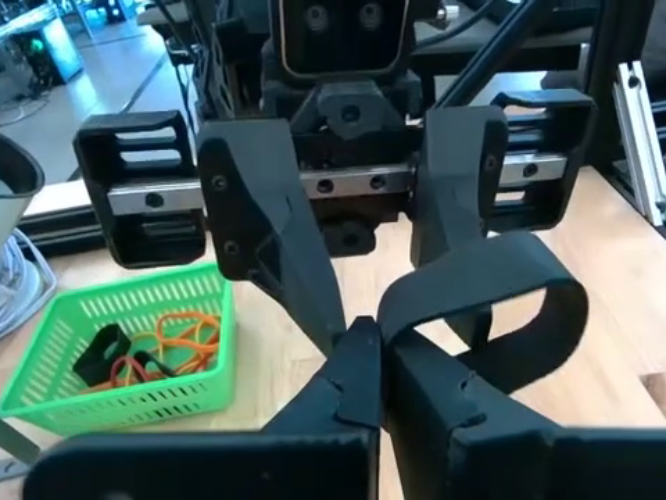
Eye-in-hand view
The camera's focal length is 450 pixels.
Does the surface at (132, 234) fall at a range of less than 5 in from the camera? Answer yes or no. no
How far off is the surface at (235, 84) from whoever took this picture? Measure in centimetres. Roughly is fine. ~27 cm
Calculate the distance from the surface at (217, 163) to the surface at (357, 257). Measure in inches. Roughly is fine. ~12 in
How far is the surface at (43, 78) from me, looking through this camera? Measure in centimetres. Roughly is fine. ~394 cm
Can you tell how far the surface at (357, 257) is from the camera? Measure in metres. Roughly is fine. ~0.42 m
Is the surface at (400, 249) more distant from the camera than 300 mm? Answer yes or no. yes
